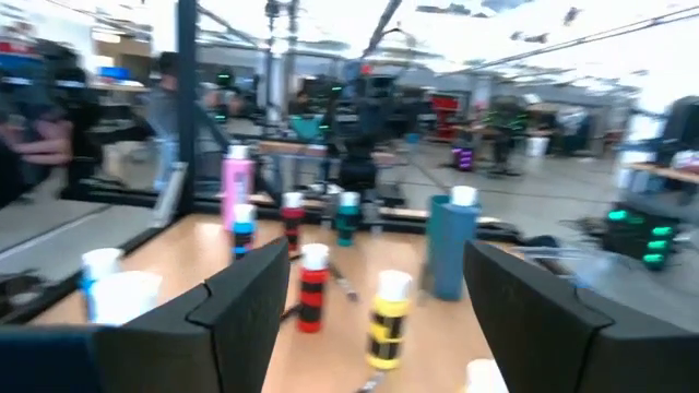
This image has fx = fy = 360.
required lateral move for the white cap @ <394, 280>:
right
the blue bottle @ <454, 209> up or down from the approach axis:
down
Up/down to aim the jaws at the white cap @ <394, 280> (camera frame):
down
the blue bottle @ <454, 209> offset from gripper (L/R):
right 13.5 cm
